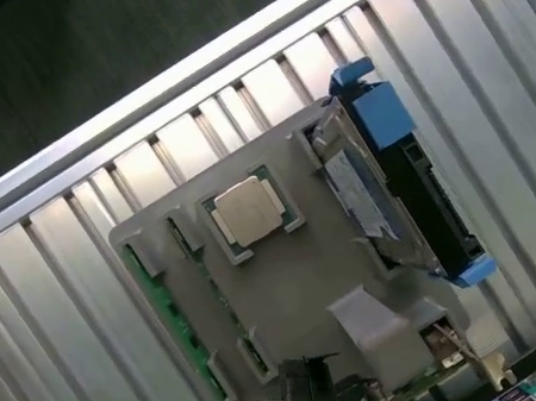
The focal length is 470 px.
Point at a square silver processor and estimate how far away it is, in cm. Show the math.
Location: (250, 210)
Opposite edges: (220, 229), (275, 194)
Size in pixels = sqrt((275 - 220)**2 + (229 - 194)**2) = 65 px
Actual size ~ 4.8 cm
Depth = focal length * actual size / size in pixels = 470 * 4.8 / 65 = 34.7 cm
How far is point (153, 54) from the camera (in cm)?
121.8
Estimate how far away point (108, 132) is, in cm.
37.1
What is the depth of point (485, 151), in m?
0.379
